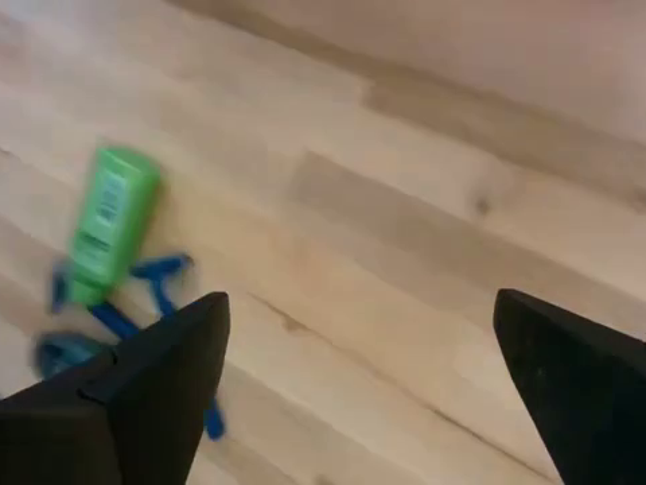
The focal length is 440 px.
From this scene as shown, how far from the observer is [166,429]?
7.5cm

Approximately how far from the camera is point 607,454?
0.233ft

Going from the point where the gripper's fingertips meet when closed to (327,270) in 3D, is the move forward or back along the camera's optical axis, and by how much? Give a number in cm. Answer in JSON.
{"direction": "forward", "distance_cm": 12.5}

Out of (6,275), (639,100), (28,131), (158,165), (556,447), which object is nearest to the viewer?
(556,447)

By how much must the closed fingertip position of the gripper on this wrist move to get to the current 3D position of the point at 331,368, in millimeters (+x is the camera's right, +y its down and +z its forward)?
(-7, 50, 131)

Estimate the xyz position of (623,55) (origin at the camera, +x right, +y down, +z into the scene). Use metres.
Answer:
(0.123, -0.076, 0.176)

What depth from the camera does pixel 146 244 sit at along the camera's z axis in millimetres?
275

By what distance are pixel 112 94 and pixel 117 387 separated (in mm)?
257

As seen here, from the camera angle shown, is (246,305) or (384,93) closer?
(384,93)

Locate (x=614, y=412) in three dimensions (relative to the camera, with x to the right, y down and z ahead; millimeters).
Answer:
(47, 27, 69)

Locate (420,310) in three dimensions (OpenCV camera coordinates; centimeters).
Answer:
(4.9, 3.4, 21.9)

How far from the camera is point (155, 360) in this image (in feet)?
0.233

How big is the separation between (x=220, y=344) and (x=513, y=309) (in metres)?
0.067

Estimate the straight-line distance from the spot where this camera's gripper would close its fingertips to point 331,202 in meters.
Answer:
0.126

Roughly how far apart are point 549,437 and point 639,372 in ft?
0.097

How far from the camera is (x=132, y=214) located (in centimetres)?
25.5

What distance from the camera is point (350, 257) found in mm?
229

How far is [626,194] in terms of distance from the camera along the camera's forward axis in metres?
0.182

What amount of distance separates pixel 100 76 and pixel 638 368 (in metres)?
0.304

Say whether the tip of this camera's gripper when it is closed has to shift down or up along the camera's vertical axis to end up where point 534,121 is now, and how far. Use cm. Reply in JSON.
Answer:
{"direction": "up", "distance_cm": 7.1}

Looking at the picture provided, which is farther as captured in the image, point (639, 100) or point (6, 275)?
point (6, 275)

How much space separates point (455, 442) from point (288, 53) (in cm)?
21.7

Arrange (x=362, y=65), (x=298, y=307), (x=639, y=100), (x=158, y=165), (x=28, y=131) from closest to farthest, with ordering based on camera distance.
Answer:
(x=639, y=100), (x=362, y=65), (x=298, y=307), (x=158, y=165), (x=28, y=131)

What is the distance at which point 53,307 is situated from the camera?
0.312m

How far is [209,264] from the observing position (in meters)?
0.261

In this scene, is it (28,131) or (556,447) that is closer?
(556,447)

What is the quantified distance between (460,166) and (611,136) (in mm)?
62
